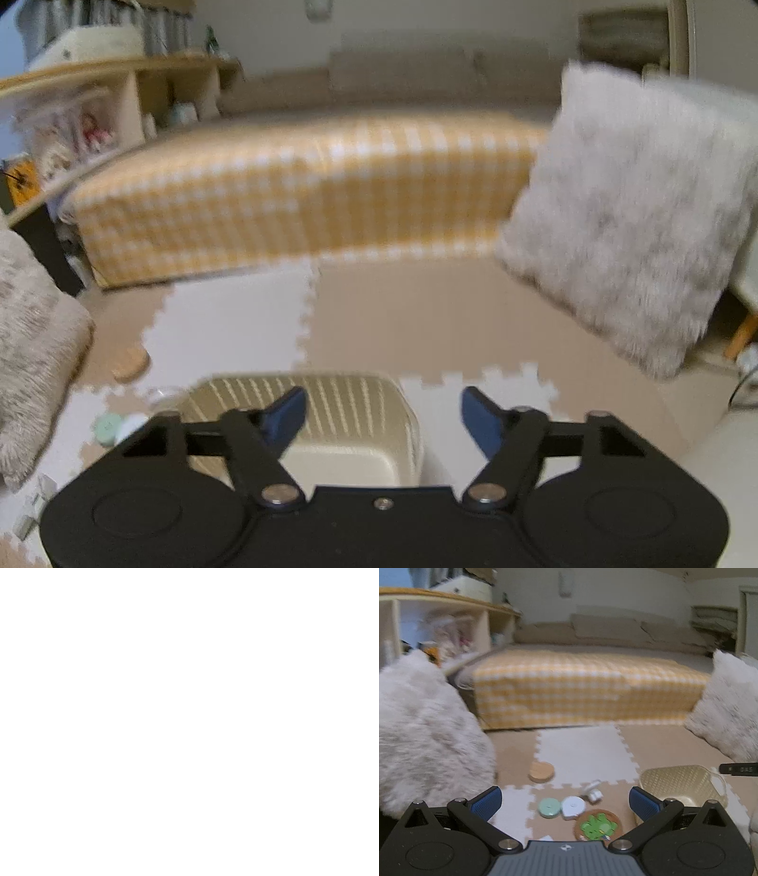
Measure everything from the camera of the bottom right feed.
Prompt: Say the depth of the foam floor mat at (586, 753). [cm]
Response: The foam floor mat at (586, 753) sits about 56.6 centimeters away.

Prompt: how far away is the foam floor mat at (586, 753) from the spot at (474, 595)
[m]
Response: The distance is about 0.869 meters.

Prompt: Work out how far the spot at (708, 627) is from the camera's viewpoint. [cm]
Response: Roughly 147.7 centimeters.

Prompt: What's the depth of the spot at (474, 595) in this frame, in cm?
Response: Its depth is about 68.7 centimeters.

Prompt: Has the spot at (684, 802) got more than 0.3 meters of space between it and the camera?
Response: Yes.

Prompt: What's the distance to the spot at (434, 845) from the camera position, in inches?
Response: Roughly 1.7 inches from the viewpoint.

